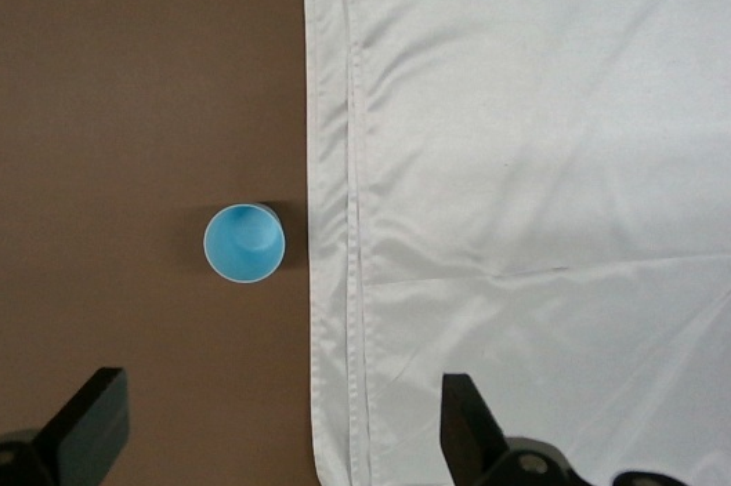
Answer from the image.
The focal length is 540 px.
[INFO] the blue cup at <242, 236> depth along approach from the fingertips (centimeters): 42.6
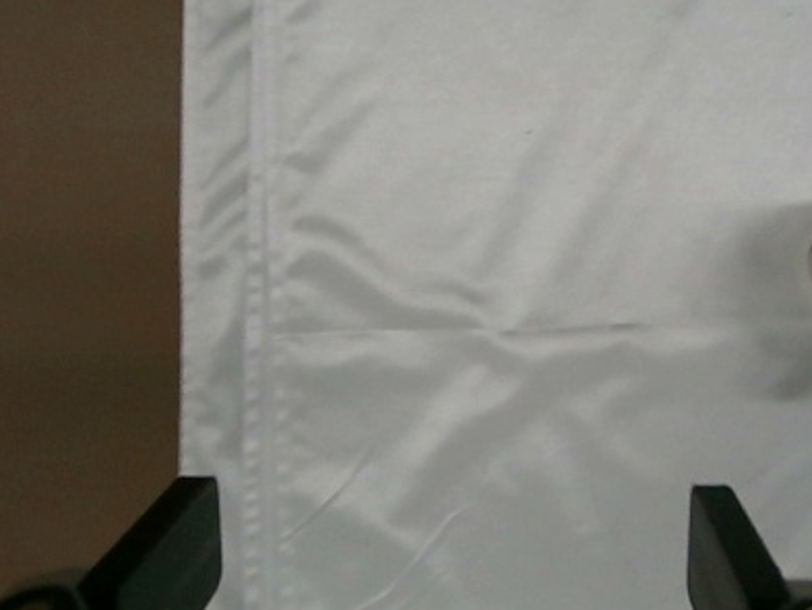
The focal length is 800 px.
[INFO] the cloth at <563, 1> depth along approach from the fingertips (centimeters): 33.3
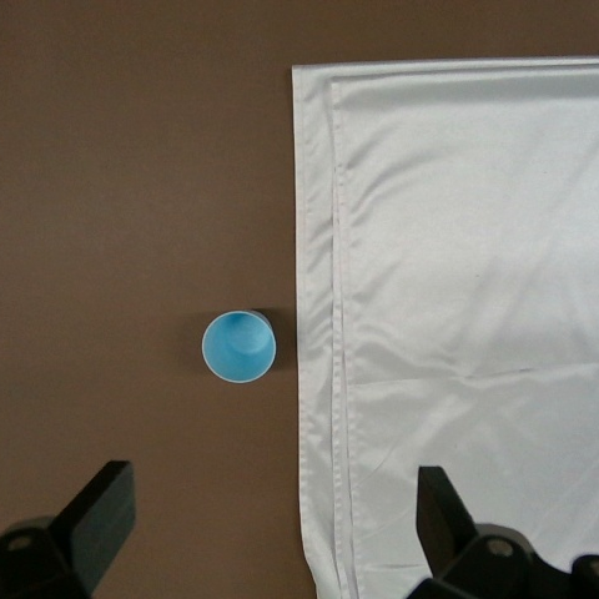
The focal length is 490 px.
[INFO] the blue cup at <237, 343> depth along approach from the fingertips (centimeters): 42.3
